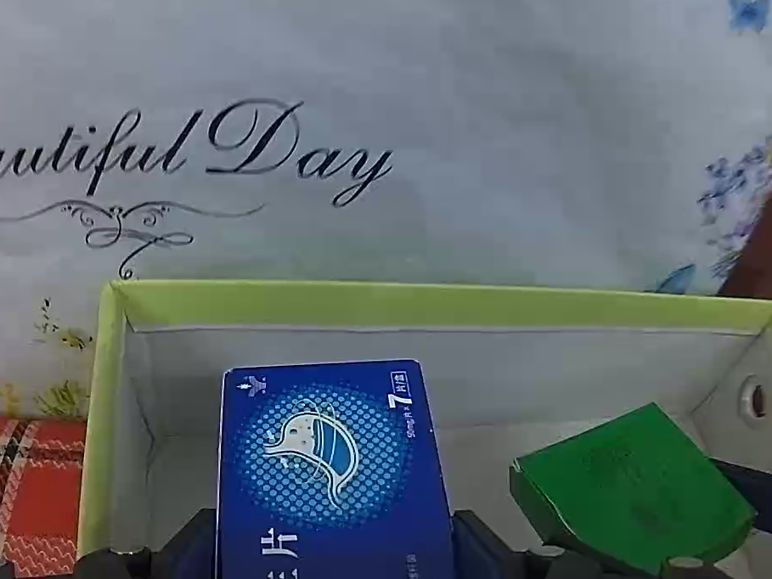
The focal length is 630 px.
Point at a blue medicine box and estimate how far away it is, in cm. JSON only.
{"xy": [337, 574], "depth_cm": 12.9}
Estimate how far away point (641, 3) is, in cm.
14.4
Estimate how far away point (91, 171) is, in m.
0.179
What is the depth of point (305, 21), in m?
0.149
